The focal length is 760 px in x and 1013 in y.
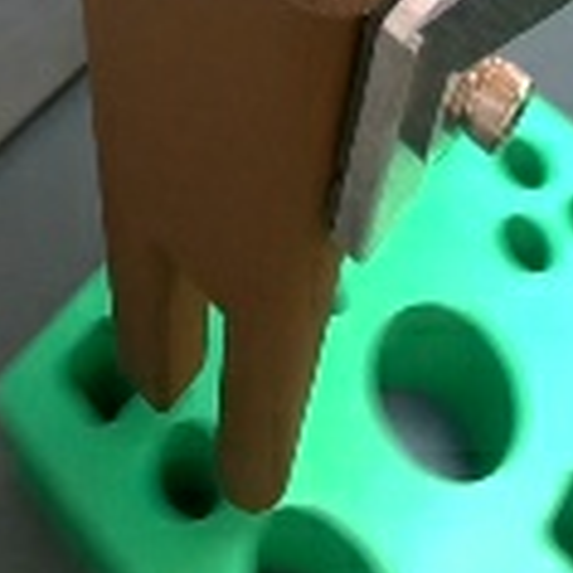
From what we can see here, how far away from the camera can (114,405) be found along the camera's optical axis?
29.7 centimetres

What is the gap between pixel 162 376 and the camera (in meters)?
0.223

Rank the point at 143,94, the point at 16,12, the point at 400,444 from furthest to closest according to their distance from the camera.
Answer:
1. the point at 16,12
2. the point at 400,444
3. the point at 143,94

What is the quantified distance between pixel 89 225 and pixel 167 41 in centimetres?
22.2

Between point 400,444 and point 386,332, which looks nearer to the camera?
point 386,332

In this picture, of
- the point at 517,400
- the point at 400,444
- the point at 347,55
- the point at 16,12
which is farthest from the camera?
the point at 16,12

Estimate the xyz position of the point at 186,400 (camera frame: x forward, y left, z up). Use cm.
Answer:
(25.9, 3.4, -2.9)

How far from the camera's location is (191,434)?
0.262 metres

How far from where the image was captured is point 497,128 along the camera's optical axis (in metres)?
0.116

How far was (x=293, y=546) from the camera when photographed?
26.8 cm

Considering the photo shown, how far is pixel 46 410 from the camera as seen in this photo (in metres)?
0.251

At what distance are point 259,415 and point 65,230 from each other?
18.4cm

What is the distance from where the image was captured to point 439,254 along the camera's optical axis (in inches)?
11.85

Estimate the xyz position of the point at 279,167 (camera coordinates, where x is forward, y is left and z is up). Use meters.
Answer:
(0.131, 0.001, 0.015)

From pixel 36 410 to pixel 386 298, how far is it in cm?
12.9

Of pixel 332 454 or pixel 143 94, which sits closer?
pixel 143 94

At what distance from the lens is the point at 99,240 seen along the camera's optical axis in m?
0.342

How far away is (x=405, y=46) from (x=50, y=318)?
0.810 ft

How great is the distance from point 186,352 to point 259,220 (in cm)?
8.7

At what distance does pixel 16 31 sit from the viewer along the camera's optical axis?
35.2cm

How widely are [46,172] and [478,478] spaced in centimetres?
21.6

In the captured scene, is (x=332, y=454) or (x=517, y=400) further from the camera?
(x=517, y=400)

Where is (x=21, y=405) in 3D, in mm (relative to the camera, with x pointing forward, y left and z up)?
(251, 89, -30)
